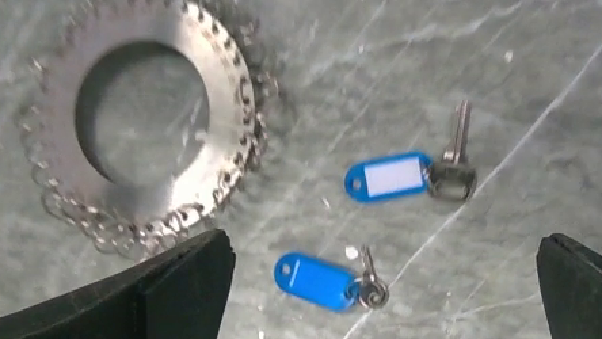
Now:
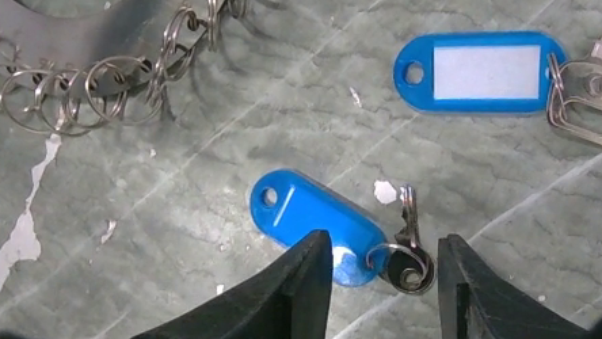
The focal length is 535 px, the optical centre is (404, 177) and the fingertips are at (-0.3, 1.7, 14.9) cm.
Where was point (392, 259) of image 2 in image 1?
[362, 289]
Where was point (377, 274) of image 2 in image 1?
[355, 300]
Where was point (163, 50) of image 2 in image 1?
[211, 196]
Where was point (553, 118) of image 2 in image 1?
[431, 193]
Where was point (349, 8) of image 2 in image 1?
[315, 156]
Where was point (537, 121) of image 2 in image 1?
[425, 197]
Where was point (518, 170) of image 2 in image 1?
[421, 225]
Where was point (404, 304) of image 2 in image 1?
[374, 316]
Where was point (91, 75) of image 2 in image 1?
[166, 218]
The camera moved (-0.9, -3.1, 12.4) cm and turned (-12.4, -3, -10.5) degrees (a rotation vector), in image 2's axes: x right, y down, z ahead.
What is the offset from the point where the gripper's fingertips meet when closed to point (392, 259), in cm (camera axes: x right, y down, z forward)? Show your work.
Same point in image 1: (362, 289)
Lens distortion: small
Without the rotation = (362, 289) rotated by (12.4, 3, 10.5) degrees = (382, 165)
Parallax in y = 165 − 259 = -94 px
Pixels from centre = 165 − 177 = -12 px
Depth = (focal length × move down − pixels from centre × move ahead) / parallax = (535 × (-3.1) − (-12) × 12.4) / (-94) = (-1658.5 − (-148.8)) / (-94) = -1509.7 / (-94) = 16.1 cm
Right of the camera = (x − centre x) × depth / focal length = (392 − 404) × 16.1 / 535 = -0.4 cm
Down from the camera = (y − centre y) × depth / focal length = (259 − 177) × 16.1 / 535 = 2.5 cm
Offset = (right, down, depth) − fingertips = (-0.4, 2.5, 16.1) − (-0.3, 1.7, 14.9) = (-0.1, 0.8, 1.2) cm
Between the fingers? maybe
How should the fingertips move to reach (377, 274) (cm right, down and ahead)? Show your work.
Same point in image 1: (355, 300)
Lens distortion: small
Without the rotation = (355, 300) rotated by (12.4, 3, 10.5) degrees = (373, 174)
Parallax in y = 174 − 274 = -100 px
Pixels from centre = 174 − 177 = -3 px
Depth = (focal length × move down − pixels from centre × move ahead) / parallax = (535 × (-3.1) − (-3) × 12.4) / (-100) = (-1658.5 − (-37.2)) / (-100) = -1621.3 / (-100) = 16.2 cm
Right of the camera = (x − centre x) × depth / focal length = (377 − 404) × 16.2 / 535 = -0.8 cm
Down from the camera = (y − centre y) × depth / focal length = (274 − 177) × 16.2 / 535 = 2.9 cm
Offset = (right, down, depth) − fingertips = (-0.8, 2.9, 16.2) − (-0.3, 1.7, 14.9) = (-0.5, 1.2, 1.3) cm
Between the fingers? maybe
